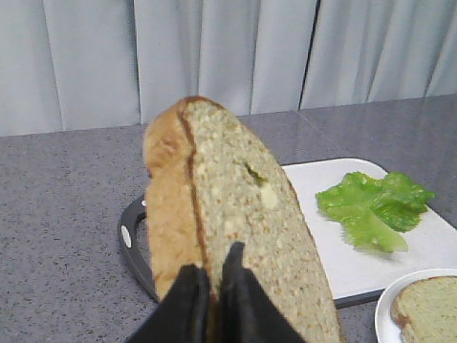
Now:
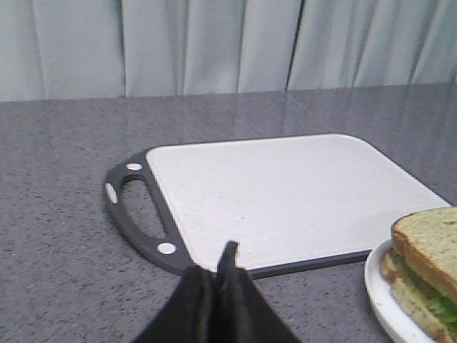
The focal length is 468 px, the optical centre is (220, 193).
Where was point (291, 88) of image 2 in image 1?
[304, 106]
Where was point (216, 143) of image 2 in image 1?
hidden
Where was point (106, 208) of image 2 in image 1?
[121, 250]
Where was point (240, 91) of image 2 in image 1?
[253, 112]
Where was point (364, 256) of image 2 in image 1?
[376, 296]
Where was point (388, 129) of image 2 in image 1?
[402, 149]
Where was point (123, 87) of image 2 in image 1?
[138, 113]
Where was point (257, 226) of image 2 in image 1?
hidden
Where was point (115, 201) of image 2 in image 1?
[129, 245]
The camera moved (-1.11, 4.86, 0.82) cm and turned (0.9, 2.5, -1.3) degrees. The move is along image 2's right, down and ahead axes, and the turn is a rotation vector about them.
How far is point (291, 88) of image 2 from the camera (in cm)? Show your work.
In image 1: (304, 106)
Lens distortion: small
Without the rotation = (304, 106) rotated by (-0.9, -2.5, 1.3) degrees = (285, 116)
Shift in y = 116 - 88 = 28 px
Pixels from centre = 116 - 193 = -77 px
Depth = (focal length * move down - pixels from centre * move ahead) / shift = (468 * 4.86 - (-77) * 0.82) / 28 = (2274.48 - (-63.14)) / 28 = 2337.62 / 28 = 83.5 cm
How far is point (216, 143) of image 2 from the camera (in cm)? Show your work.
In image 1: hidden, so can't triangulate
Depth by eye ~ 60.9 cm
